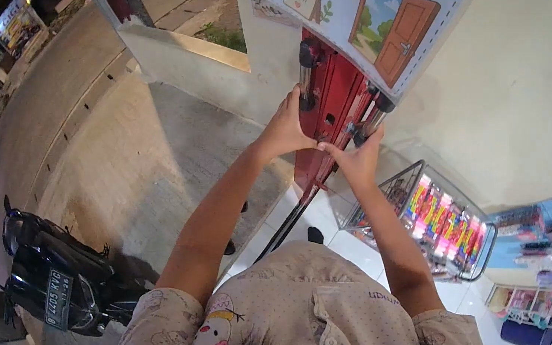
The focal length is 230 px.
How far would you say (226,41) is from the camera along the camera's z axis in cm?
245.5

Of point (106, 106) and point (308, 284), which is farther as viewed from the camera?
point (106, 106)

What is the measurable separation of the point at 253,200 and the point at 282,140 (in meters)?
1.15

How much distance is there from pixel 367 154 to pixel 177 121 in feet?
5.79

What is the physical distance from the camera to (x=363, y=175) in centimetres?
40.0

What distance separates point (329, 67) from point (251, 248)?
4.005 ft

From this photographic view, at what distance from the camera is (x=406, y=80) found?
18.1cm

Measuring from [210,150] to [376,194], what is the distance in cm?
146.7

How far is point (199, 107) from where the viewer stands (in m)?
1.78

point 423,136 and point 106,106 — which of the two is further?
point 106,106

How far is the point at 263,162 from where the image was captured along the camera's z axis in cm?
41.5

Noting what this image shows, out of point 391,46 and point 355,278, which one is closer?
point 391,46

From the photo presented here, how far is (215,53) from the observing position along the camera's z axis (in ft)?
3.71

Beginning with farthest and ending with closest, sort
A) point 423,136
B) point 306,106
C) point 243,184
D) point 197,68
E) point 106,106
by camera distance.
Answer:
point 106,106, point 197,68, point 423,136, point 306,106, point 243,184

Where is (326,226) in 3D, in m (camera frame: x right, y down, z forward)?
(0.298, 0.322, 1.305)

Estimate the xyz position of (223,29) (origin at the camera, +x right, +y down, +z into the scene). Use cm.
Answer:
(-72.1, -189.5, 254.8)

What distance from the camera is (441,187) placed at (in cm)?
63.8

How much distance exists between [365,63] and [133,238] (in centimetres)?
188.7

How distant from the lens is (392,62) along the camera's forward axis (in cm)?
18.0

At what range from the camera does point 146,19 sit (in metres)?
1.38

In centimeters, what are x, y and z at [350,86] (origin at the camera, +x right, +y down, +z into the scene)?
(10.1, -12.0, 28.8)

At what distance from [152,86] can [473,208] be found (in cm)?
269.6

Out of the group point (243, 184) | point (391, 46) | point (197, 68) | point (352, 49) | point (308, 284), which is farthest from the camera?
point (197, 68)
